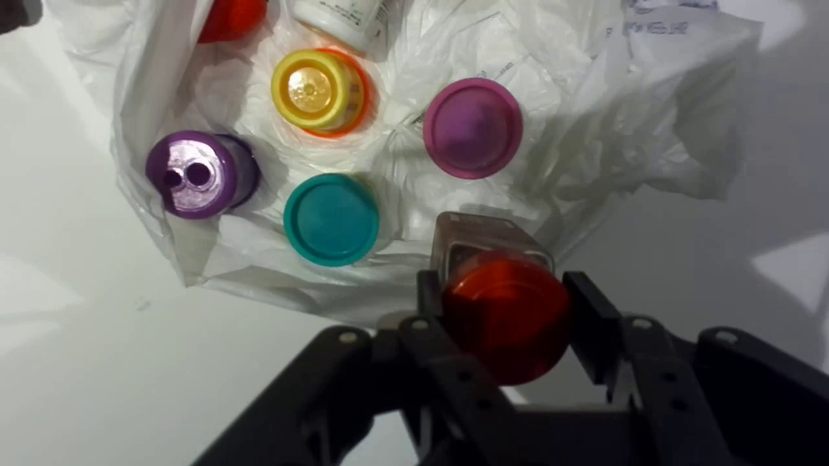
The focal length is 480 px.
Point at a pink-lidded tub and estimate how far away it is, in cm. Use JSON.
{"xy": [473, 128], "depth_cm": 24.6}
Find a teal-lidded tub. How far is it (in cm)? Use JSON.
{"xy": [331, 221], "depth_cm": 25.5}
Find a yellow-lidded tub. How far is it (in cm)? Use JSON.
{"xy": [310, 89], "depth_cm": 23.5}
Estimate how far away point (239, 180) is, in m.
0.249
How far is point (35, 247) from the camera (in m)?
0.311
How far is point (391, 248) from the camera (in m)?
0.302
